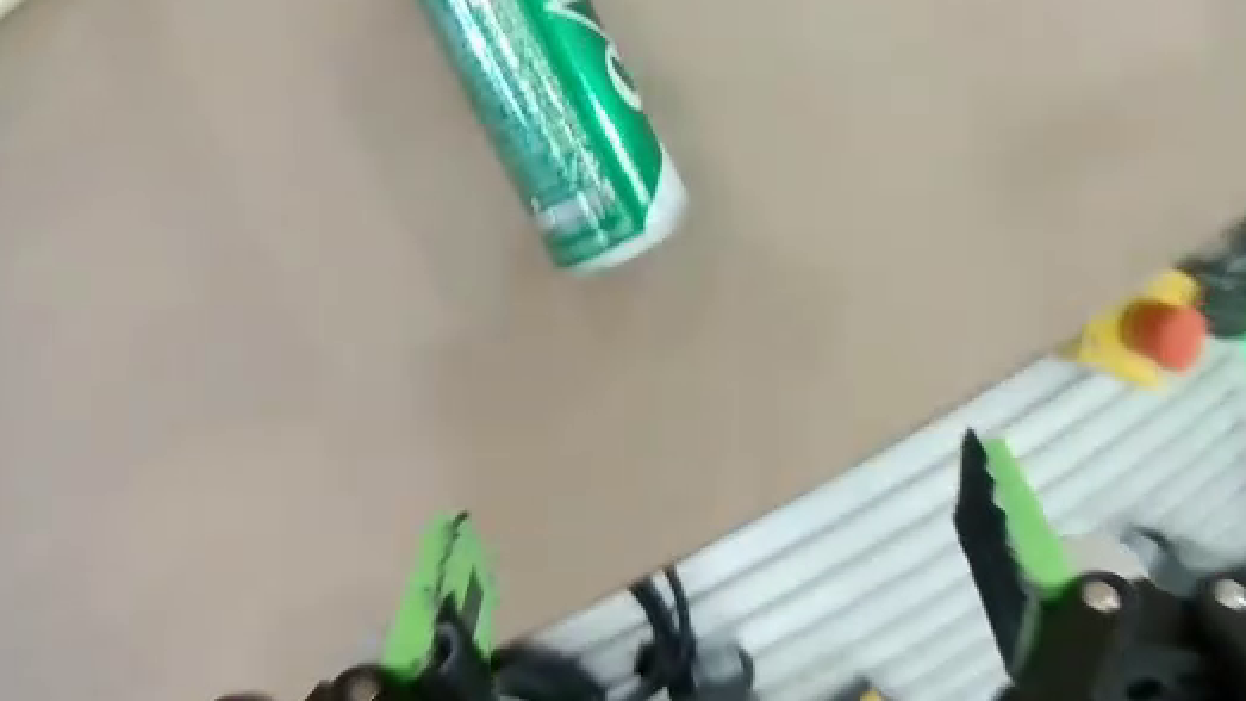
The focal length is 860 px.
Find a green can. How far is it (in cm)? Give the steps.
Location: (511, 10)
Opposite edges: (472, 106), (608, 36)
Size in the image = √((608 - 472)² + (106 - 36)²) = 153 px
Physical size ≈ 4.9 cm
Depth = focal length × physical size / size in the image = 860 × 4.9 / 153 = 27.5 cm
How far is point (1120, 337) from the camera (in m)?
0.45
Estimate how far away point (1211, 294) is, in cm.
49.5
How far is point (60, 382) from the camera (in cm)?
29.5
